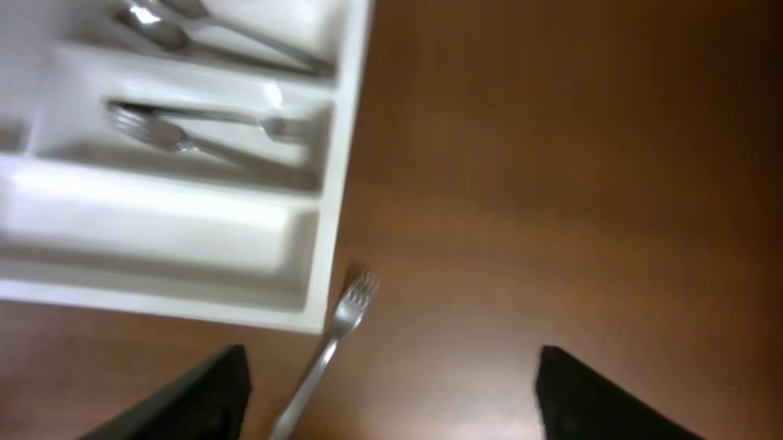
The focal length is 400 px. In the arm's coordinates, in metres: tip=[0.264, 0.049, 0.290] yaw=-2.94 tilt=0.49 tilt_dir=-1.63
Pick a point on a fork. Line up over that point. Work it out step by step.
Fork: at (360, 292)
Spot straight below the gripper: (347, 268)
Error right in the picture ≈ 0.014 m
Error up in the picture ≈ -0.023 m
Picture right, in the arm's axes = (cos(yaw), sin(yaw)) = (cos(-2.94), sin(-2.94)) = (-0.980, -0.200)
Picture up, in the arm's axes = (-sin(yaw), cos(yaw)) = (0.200, -0.980)
Move = error right * picture right + error up * picture up = 0.014 * (-0.980, -0.200) + (-0.023) * (0.200, -0.980) = (-0.018, 0.020) m
Target = tip + move = (0.264, 0.049) + (-0.018, 0.020) = (0.246, 0.069) m
Distance to move = sqrt((-0.018)^2 + 0.020^2) = 0.027 m
Lined up to begin with (within 0.02 m)? 0.027 >= 0.02, so no
